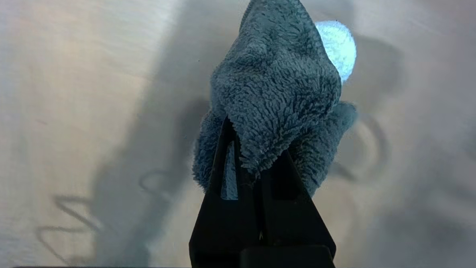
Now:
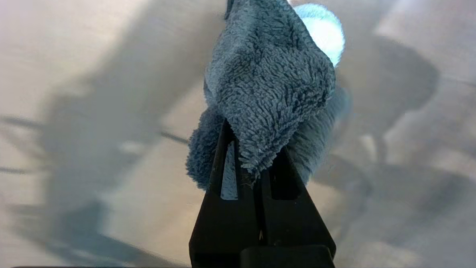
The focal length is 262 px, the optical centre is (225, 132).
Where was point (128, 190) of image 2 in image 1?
[169, 243]
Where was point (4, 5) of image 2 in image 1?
[70, 103]
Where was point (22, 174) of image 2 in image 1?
[76, 232]
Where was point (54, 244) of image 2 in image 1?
out of view
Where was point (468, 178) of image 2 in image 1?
[464, 225]
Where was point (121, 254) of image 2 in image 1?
out of view
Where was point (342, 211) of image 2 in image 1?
[357, 254]
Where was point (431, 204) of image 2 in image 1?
[435, 247]
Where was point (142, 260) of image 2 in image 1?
out of view
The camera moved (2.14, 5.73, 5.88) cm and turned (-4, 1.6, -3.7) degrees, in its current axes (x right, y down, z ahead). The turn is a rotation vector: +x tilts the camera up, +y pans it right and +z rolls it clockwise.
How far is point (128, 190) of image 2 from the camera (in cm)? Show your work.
In image 1: (169, 243)
Lens distortion: small
With the camera's turn undone = (169, 243) rotated by (4, -1.6, 3.7) degrees = (157, 219)
Shift in x = 157 − 128 = 29 px
Pixels from centre = 157 − 225 = -68 px
Depth = (focal length × move right − pixels from centre × move ahead) ÷ shift = (262 × 2.14 − (-68) × 5.88) ÷ 29 = (560.68 − (-399.84)) ÷ 29 = 960.52 ÷ 29 = 33.1 cm
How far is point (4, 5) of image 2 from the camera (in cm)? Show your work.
In image 1: (70, 103)
Lens distortion: small
With the camera's turn undone = (70, 103) rotated by (4, -1.6, 3.7) degrees = (61, 73)
Shift in y = 73 − 5 = 68 px
Pixels from centre = 73 − 132 = -59 px
Depth = (focal length × move down − pixels from centre × move ahead) ÷ shift = (262 × 5.73 − (-59) × 5.88) ÷ 68 = (1501.26 − (-346.92)) ÷ 68 = 1848.18 ÷ 68 = 27.2 cm
